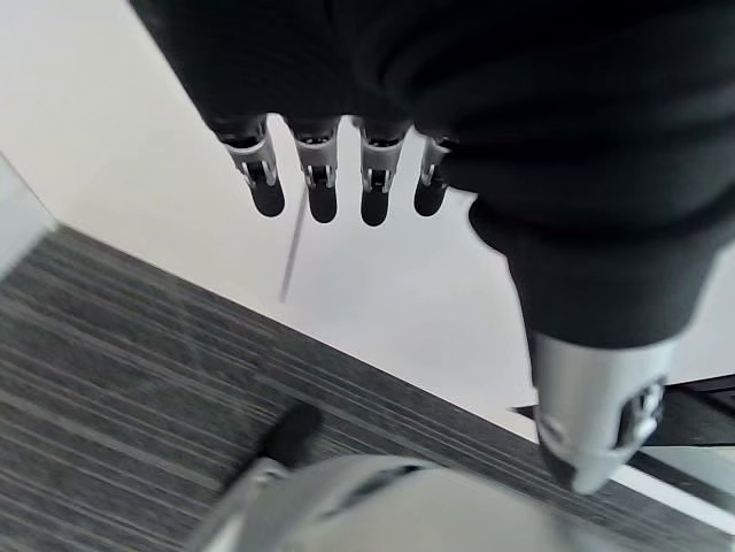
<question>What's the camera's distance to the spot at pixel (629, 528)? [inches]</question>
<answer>27.4 inches.</answer>
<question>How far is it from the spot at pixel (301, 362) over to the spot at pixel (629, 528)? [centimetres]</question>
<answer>71.3 centimetres.</answer>
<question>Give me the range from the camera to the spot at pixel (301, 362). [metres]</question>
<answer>0.641 metres.</answer>
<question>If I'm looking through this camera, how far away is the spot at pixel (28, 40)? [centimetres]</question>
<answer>28.8 centimetres.</answer>
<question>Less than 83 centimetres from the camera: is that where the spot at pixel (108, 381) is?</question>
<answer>Yep.</answer>
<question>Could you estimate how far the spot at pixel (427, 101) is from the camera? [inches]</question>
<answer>2.3 inches.</answer>
